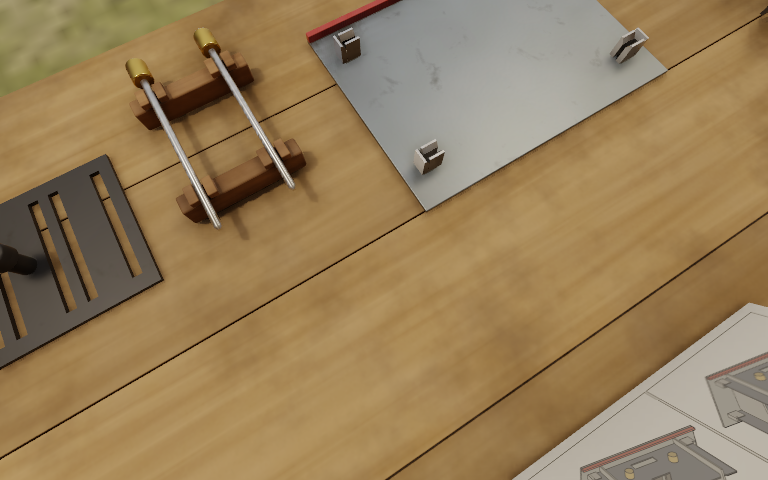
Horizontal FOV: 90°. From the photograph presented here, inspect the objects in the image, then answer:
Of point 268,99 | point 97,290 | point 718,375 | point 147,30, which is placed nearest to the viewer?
point 718,375

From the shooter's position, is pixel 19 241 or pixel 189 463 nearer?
pixel 189 463

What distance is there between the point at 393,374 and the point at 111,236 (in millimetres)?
239

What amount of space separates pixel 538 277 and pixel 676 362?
104mm

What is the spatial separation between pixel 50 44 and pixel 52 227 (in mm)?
1594

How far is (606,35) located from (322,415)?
40.7 centimetres

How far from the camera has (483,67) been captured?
1.141 feet

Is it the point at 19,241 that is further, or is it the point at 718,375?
the point at 19,241

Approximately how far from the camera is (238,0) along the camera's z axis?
37.7 cm

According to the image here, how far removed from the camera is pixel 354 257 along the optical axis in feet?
0.977

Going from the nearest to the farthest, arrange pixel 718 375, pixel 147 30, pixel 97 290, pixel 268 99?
pixel 718 375, pixel 97 290, pixel 268 99, pixel 147 30

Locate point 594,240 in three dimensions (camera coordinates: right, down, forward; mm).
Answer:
(164, 0, 302)

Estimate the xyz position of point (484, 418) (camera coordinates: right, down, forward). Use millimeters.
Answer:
(68, 121, 263)

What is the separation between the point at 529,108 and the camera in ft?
1.097

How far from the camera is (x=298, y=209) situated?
31.0 cm

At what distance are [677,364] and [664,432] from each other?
0.057 meters

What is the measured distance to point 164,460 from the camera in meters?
0.255

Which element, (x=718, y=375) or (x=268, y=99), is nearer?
(x=718, y=375)

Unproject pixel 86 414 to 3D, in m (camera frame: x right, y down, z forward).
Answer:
(-0.203, 0.119, 0.264)

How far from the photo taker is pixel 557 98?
0.338 m

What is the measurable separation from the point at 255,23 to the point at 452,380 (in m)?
0.361

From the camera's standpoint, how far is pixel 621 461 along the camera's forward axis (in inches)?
8.89

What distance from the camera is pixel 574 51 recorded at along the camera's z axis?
0.353m
